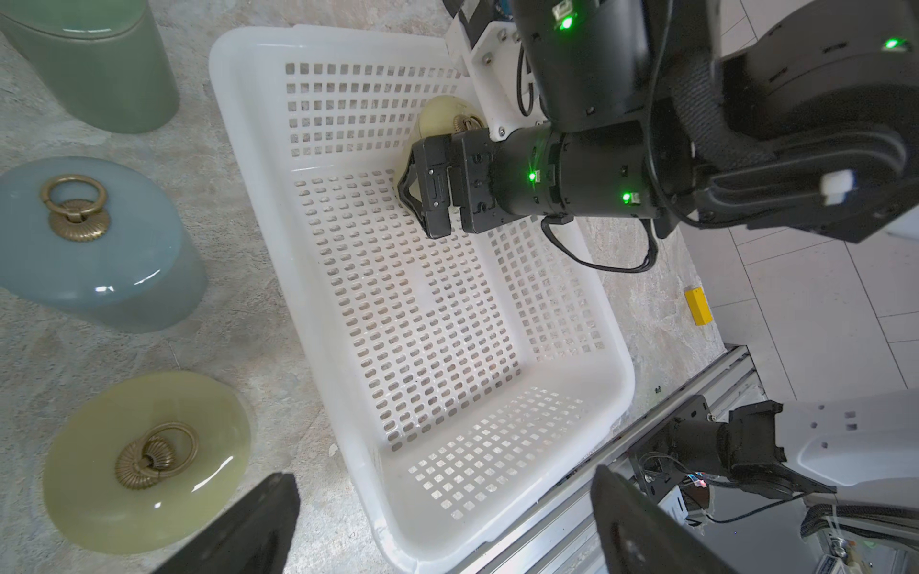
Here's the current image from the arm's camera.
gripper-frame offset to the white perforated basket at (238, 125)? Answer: 0.128 m to the left; 0.087 m up; 0.156 m forward.
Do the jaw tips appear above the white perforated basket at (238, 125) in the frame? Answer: No.
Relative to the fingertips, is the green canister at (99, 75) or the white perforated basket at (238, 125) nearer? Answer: The white perforated basket.
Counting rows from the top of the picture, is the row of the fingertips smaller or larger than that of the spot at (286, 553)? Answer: Smaller.
